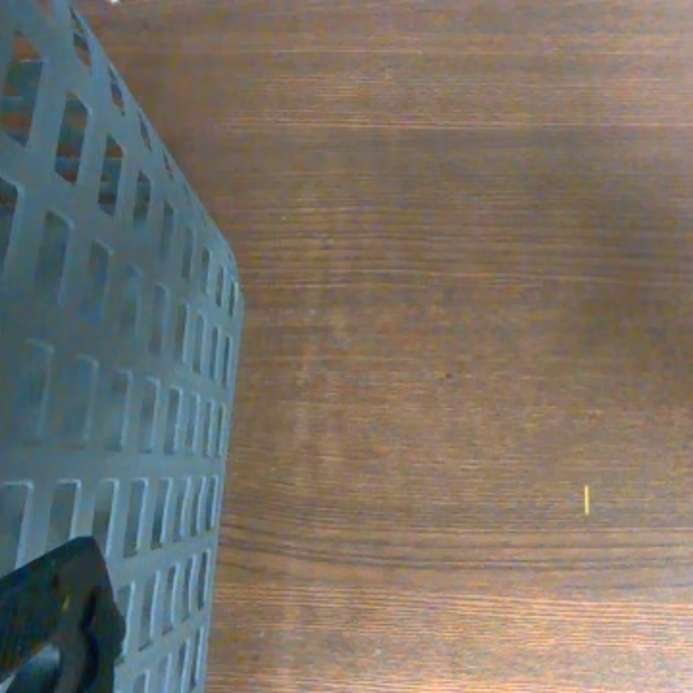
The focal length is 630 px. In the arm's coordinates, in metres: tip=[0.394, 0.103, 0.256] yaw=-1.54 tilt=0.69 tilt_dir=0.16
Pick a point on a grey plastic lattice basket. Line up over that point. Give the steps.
Grey plastic lattice basket: at (66, 376)
Going straight down, the gripper lands at: (468, 515)
Offset right in the picture ≈ -0.109 m
Offset up in the picture ≈ 0.043 m
Picture right, in the arm's axes = (cos(yaw), sin(yaw)) = (cos(-1.54), sin(-1.54)) = (0.031, -1.000)
Picture up, in the arm's axes = (-sin(yaw), cos(yaw)) = (1.000, 0.031)
Move = offset right × picture right + offset up × picture up = -0.109 × (0.031, -1.000) + 0.043 × (1.000, 0.031) = (0.040, 0.110) m
Goal = tip + move = (0.394, 0.103) + (0.040, 0.110) = (0.434, 0.213) m
Length of the move = √(0.040² + 0.110²) = 0.117 m
Lined up to begin with (within 0.02 m)? 0.117 ≥ 0.02, so no
